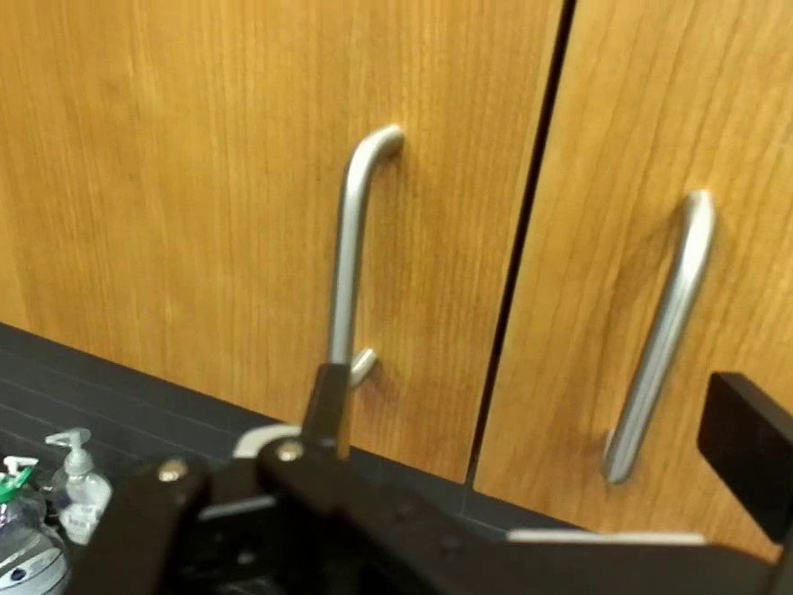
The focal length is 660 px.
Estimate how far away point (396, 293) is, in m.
0.26
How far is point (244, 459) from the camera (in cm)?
11.9
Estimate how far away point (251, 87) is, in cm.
24.0
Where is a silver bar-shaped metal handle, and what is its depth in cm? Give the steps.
Position in the image: (628, 434)
Opposite edges: (615, 483), (708, 192)
Size in pixels = √((708 - 615)² + (483 - 192)²) = 305 px
Physical size ≈ 9.5 cm
Distance = focal length · physical size / size in pixels = 660 · 9.5 / 305 = 20.6 cm
